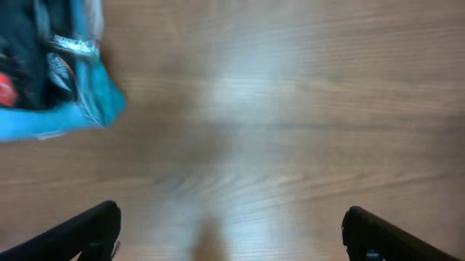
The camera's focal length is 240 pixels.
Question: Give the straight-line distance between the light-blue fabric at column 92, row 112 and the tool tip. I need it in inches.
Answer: 10.9 inches

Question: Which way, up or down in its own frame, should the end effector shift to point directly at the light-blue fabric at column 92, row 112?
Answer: down

